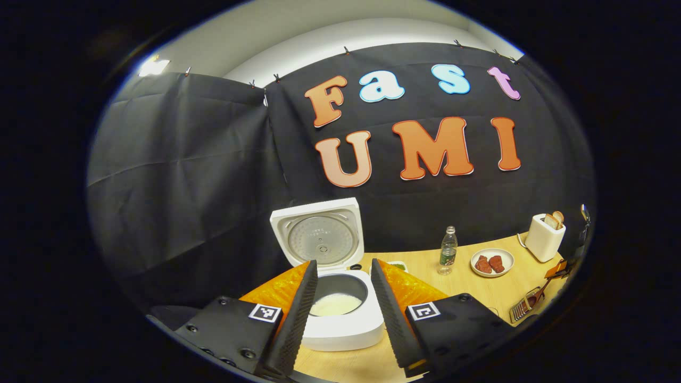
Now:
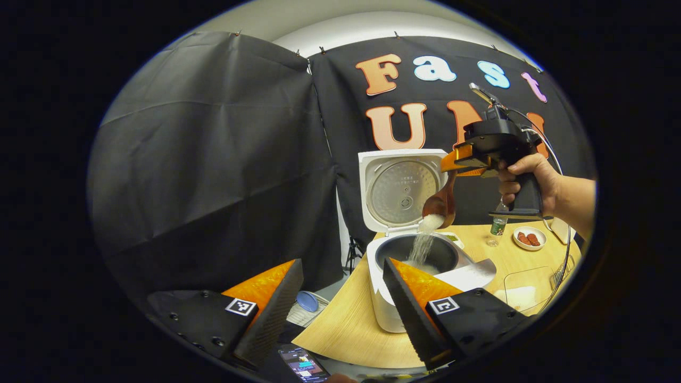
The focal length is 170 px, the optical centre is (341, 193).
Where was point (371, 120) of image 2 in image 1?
[320, 153]
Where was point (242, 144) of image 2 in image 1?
[199, 195]
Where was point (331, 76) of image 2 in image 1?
[284, 106]
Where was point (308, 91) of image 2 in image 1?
[262, 127]
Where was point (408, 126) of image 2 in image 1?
[354, 157]
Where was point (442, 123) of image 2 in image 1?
[388, 149]
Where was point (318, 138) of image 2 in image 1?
[273, 174]
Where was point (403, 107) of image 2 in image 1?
[348, 137]
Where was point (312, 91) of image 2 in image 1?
[267, 126]
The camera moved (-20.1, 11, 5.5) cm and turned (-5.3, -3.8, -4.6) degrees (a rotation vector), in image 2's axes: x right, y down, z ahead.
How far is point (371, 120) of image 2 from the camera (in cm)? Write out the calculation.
Same point in image 1: (320, 153)
Lens distortion: too large to triangulate
Depth by eye ≈ 85.3 cm
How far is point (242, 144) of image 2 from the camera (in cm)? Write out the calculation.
Same point in image 1: (199, 195)
Lens distortion: too large to triangulate
Depth by eye ≈ 51.5 cm
